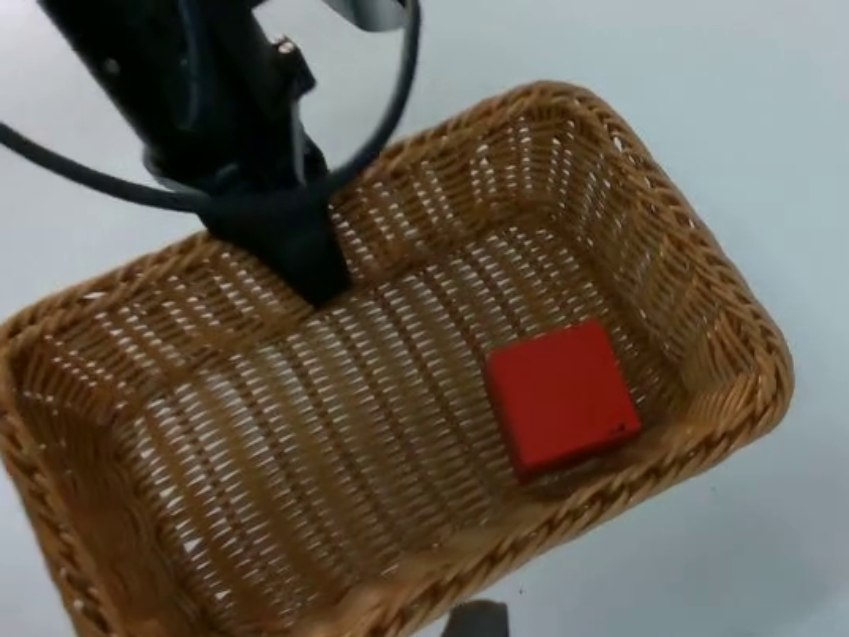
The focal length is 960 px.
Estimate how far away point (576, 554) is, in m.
0.48
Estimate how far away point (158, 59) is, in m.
0.33
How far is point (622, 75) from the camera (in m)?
0.60
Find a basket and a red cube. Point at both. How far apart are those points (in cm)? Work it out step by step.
Basket: pixel (269, 482), depth ≈ 48.2 cm
Red cube: pixel (563, 403), depth ≈ 44.1 cm
Offset across the image ≈ 15.0 cm
Depth offset = 48.2 − 44.1 = 4.1 cm
Distance = √(offset across the image² + depth offset²) = √(15.0² + 4.1²) = 15.6 cm
